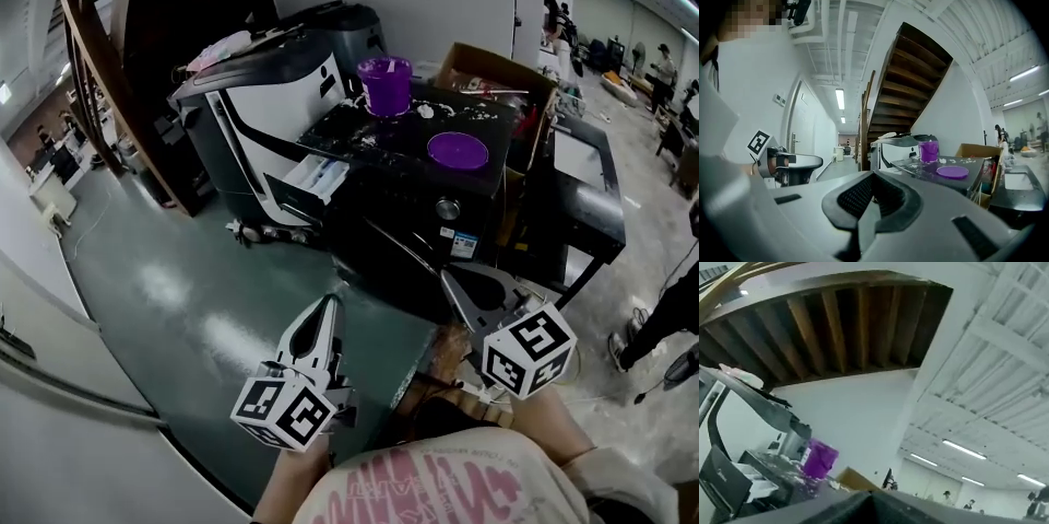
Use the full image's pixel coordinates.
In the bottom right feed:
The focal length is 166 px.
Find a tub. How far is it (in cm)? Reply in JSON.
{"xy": [820, 457], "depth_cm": 73.5}
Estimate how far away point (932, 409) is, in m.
3.23
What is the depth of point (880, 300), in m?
1.29
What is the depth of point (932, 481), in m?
4.95
